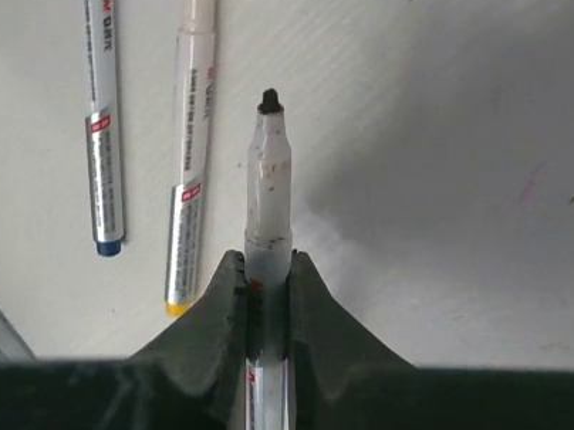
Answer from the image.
Query: Could you figure out which of the spot at pixel <37, 288> and the spot at pixel <260, 341> is farther away?
Result: the spot at pixel <37, 288>
Query: So how far away from us is the spot at pixel <16, 101> in this picture? No need to be exact.
Result: 204 mm
Query: For my depth test, please say which of the spot at pixel <23, 324> and the spot at pixel <390, 383> is the farther object.
Result: the spot at pixel <23, 324>
Query: What's the depth of the spot at pixel <191, 216> in this frame? No need to be exact.
Result: 173 mm
Query: How far back from the lens is the spot at pixel <105, 189>? No need to be exact.
Result: 187 mm
Query: Between the spot at pixel <191, 216> and the spot at pixel <16, 101>, what's the distance? No need to be exact.
Result: 89 mm
